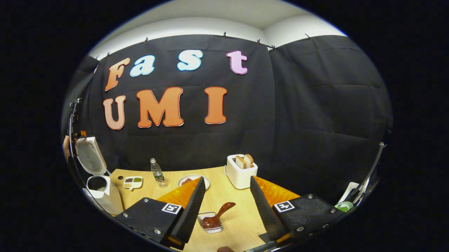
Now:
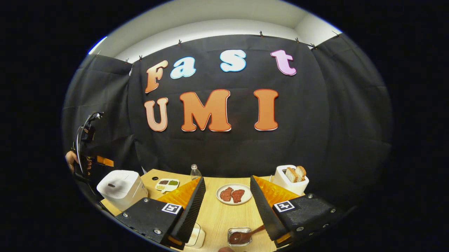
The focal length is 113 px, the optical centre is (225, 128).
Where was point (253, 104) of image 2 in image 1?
[204, 100]
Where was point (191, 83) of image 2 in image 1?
[148, 81]
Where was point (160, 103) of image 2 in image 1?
[118, 100]
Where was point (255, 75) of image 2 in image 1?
[208, 74]
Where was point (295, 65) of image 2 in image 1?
[248, 65]
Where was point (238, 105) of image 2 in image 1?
[189, 102]
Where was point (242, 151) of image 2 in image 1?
[194, 143]
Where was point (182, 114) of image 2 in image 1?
[138, 112]
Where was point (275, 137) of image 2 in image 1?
[224, 130]
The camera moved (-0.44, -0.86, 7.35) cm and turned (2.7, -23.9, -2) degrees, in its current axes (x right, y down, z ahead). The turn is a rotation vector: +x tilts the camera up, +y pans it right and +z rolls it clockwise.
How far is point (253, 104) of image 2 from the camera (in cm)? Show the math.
Match in image 1: (204, 100)
Lens distortion: too large to triangulate
Depth ≈ 70.2 cm
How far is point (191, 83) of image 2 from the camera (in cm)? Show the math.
Match in image 1: (148, 81)
Lens distortion: too large to triangulate
Depth ≈ 74.0 cm
